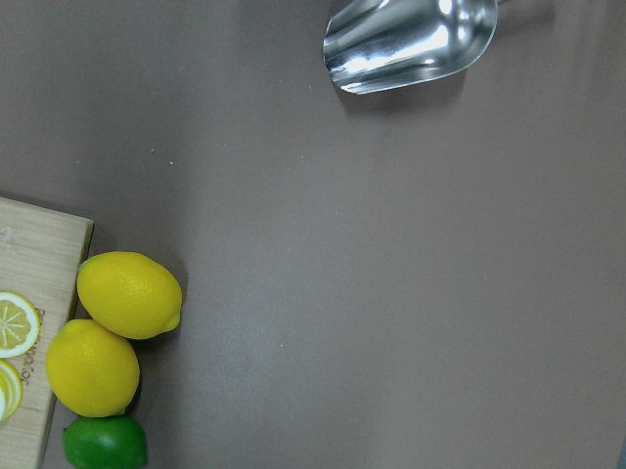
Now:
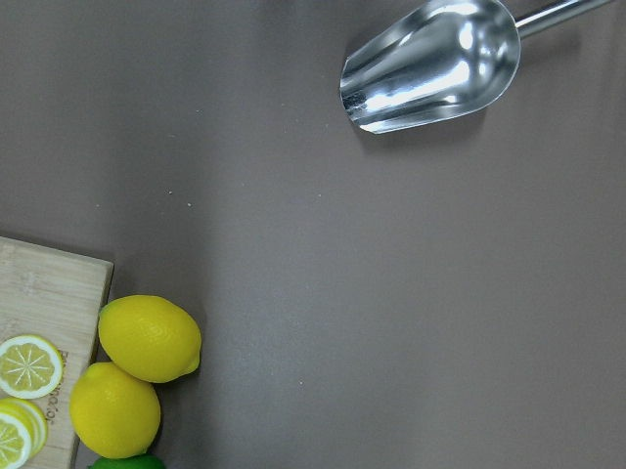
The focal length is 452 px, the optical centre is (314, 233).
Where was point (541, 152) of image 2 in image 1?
[517, 120]
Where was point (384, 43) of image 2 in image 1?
[366, 5]
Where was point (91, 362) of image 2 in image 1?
[69, 319]
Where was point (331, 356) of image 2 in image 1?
[311, 318]
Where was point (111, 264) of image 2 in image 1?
[90, 221]
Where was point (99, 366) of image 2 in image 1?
[77, 323]
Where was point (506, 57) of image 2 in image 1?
[483, 21]
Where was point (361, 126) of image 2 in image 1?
[342, 87]
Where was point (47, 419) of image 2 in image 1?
[22, 380]
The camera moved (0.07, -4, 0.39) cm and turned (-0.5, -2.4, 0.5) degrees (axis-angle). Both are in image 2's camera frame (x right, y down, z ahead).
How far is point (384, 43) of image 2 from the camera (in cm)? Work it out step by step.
In image 1: (366, 5)
Lens distortion: small
Without the rotation = (366, 5) rotated by (0.5, 2.4, -0.5) degrees = (384, -2)
Disparity in y = -2 - 43 = -45 px
Pixels from centre = -2 - 233 = -235 px
Depth = (focal length · move down - pixels from centre · move ahead) / disparity = (452 · (-4) - (-235) · 0.39) / (-45) = (-1808 - (-91.65)) / (-45) = -1716.35 / (-45) = 38.1 cm
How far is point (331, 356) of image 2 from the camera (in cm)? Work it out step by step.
In image 1: (311, 318)
Lens distortion: small
Without the rotation = (311, 318) rotated by (0.5, 2.4, -0.5) degrees = (331, 314)
Disparity in y = 314 - 356 = -42 px
Pixels from centre = 314 - 233 = 81 px
Depth = (focal length · move down - pixels from centre · move ahead) / disparity = (452 · (-4) - 81 · 0.39) / (-42) = (-1808 - 31.59) / (-42) = -1839.59 / (-42) = 43.8 cm
